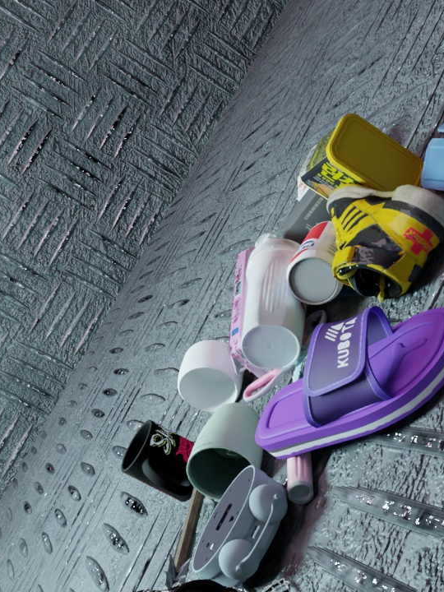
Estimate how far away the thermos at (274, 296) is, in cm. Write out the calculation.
Opposite edges: (275, 236), (266, 372)
Real span across the view: about 17.8 cm
Apparent span = sqrt((275 - 266)^2 + (372 - 236)^2) = 136 px
Focal length: about 750 px
Distance from the camera = focal length * real span / apparent span = 750 * 17.8 / 136 = 98.2 cm
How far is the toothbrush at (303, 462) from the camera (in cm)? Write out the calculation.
Opposite edges: (294, 366), (306, 503)
Real span across the view: about 15.5 cm
Apparent span = sqrt((306 - 294)^2 + (503 - 366)^2) = 138 px
Distance from the camera = focal length * real span / apparent span = 750 * 15.5 / 138 = 84.2 cm
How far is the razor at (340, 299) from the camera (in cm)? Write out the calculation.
Opposite edges: (306, 308), (355, 291)
Real span across the view: about 6.6 cm
Apparent span = sqrt((355 - 306)^2 + (308 - 291)^2) = 52 px
Distance from the camera = focal length * real span / apparent span = 750 * 6.6 / 52 = 95.2 cm
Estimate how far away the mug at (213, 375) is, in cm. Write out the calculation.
Opposite edges: (209, 339), (209, 412)
Real span across the view: about 10.8 cm
Apparent span = 412 - 339 = 73 px
Distance from the camera = focal length * real span / apparent span = 750 * 10.8 / 73 = 111.0 cm
